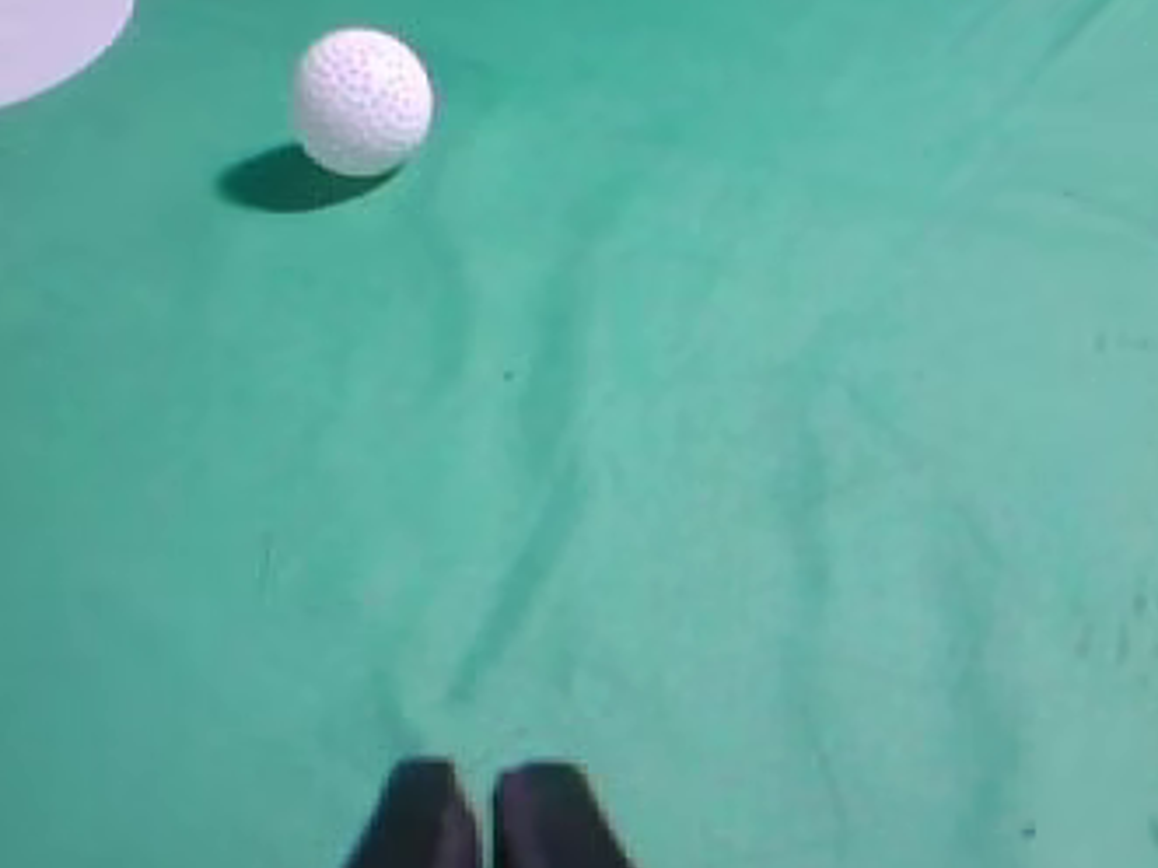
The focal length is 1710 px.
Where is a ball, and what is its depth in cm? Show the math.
Pixel: (362, 103)
Endpoints: (363, 29), (363, 176)
Size in the image = 176 - 29 = 147 px
Physical size ≈ 4.1 cm
Depth = focal length * physical size / size in the image = 1710 * 4.1 / 147 = 47.7 cm
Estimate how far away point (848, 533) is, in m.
0.34
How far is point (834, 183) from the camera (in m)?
0.44
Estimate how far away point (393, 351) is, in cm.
42.5
